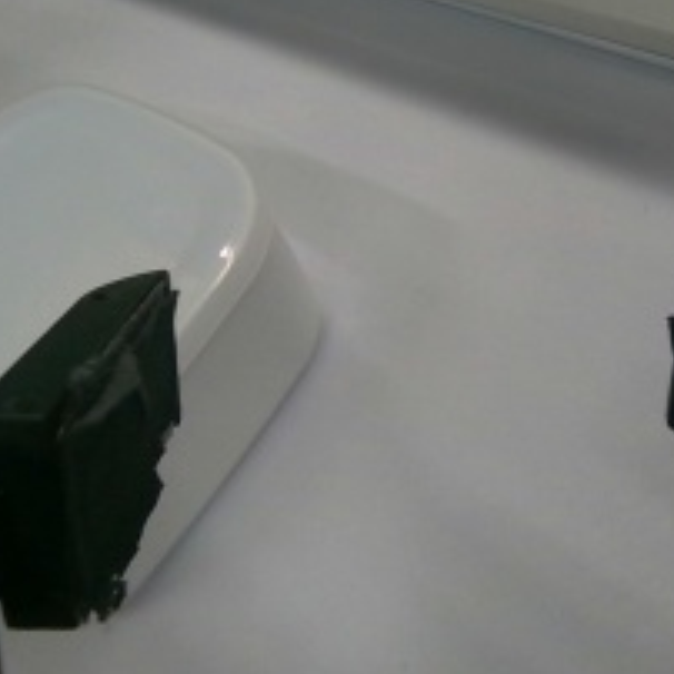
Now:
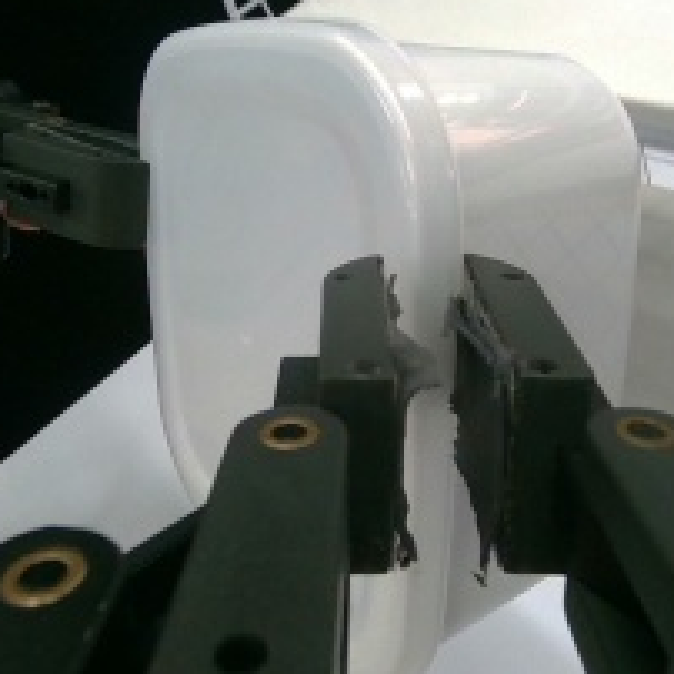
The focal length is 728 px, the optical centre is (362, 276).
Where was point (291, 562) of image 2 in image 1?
on the gripper
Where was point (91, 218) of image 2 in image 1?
moved
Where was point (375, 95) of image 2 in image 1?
moved
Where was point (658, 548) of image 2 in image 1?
on the gripper
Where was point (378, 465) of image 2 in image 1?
on the gripper
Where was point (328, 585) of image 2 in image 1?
on the gripper
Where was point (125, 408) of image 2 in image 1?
out of view
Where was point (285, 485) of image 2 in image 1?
on the gripper
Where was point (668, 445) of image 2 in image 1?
on the gripper
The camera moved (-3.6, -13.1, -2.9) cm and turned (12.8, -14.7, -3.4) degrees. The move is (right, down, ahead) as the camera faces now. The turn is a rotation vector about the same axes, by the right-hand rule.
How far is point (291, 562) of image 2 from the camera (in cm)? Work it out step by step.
Match in image 1: it moves with the camera, so can't triangulate
Estimated depth: about 5.3 cm
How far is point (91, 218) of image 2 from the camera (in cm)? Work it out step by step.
Match in image 1: it moved, so can't triangulate
Estimated depth: about 18.2 cm
